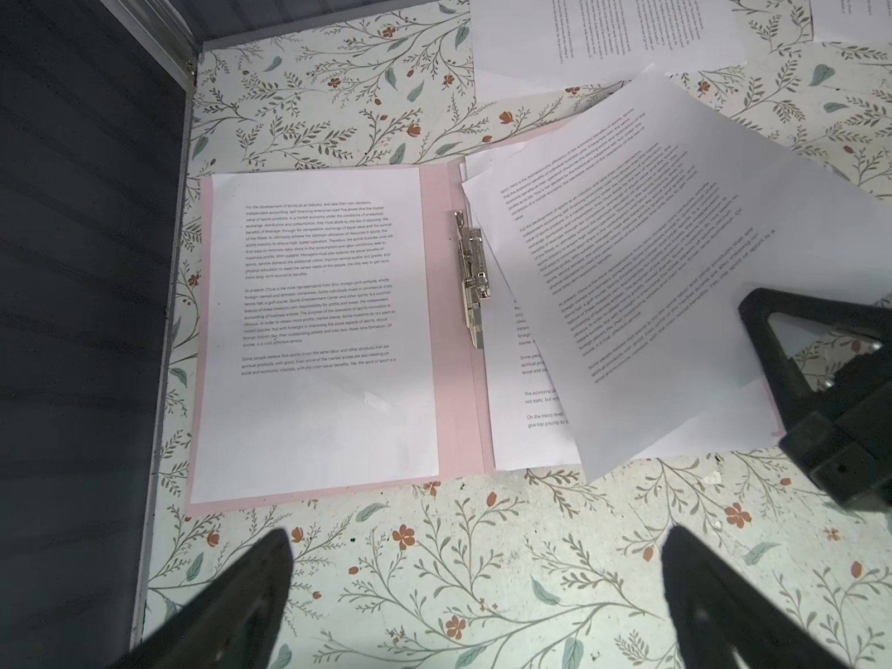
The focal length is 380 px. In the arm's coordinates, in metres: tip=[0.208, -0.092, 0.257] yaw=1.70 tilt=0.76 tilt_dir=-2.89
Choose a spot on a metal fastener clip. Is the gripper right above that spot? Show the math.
Metal fastener clip: pixel (473, 277)
Spot straight below the gripper: (503, 482)
Error right in the image ≈ -0.024 m
Error up in the image ≈ 0.178 m
Image right, in the arm's axes = (cos(yaw), sin(yaw)) = (cos(1.70), sin(1.70)) = (-0.129, 0.992)
Image up, in the arm's axes = (-sin(yaw), cos(yaw)) = (-0.992, -0.129)
Move = error right × image right + error up × image up = -0.024 × (-0.129, 0.992) + 0.178 × (-0.992, -0.129) = (-0.173, -0.047) m
New position = tip + move = (0.208, -0.092) + (-0.173, -0.047) = (0.035, -0.139) m
Distance to move = √((-0.173)² + (-0.047)²) = 0.179 m
Lined up (within 0.02 m)? 0.179 ≥ 0.02, so no
